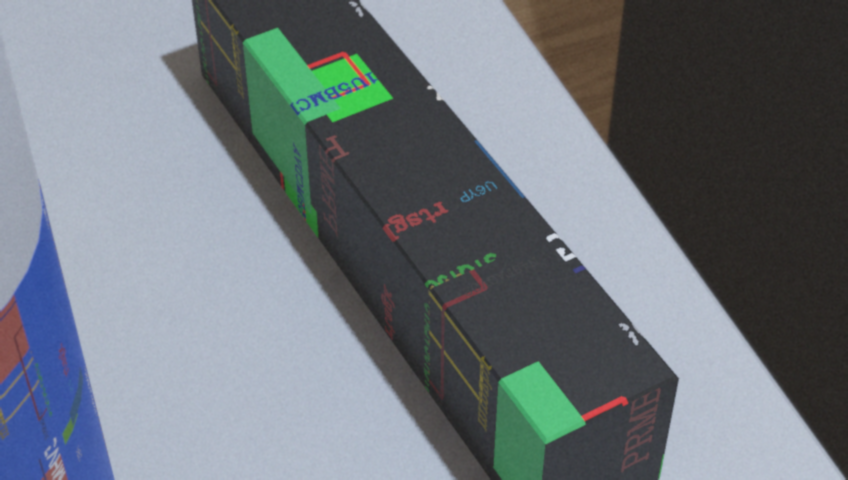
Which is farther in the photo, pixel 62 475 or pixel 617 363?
pixel 617 363

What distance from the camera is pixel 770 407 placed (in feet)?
1.411

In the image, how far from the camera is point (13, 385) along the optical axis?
0.270 metres

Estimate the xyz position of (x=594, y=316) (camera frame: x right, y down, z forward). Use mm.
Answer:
(41, 18, 394)

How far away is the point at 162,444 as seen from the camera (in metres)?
0.422

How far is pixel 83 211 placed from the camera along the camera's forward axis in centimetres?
47.6

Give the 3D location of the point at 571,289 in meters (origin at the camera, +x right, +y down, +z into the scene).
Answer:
(0.036, 0.012, 0.400)

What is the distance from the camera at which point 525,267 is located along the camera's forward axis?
1.327 feet

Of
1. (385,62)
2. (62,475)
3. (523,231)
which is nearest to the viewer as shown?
(62,475)

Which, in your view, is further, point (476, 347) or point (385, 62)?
point (385, 62)

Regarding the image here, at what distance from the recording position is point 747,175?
1.201 metres

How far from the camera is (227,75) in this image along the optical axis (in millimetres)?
487

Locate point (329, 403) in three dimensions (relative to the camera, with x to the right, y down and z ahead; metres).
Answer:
(-0.025, 0.043, 0.431)

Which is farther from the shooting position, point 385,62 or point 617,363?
point 385,62

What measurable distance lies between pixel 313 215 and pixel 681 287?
0.105 metres

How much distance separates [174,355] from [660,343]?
0.430ft

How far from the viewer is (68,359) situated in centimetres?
29.1

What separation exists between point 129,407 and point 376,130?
9.7 cm

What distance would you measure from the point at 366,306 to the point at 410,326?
0.031 metres

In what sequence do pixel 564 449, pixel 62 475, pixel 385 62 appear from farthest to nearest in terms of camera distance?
pixel 385 62, pixel 564 449, pixel 62 475

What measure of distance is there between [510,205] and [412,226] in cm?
2.6

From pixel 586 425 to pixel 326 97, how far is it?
0.408ft

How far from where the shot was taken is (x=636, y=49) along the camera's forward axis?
4.309 feet
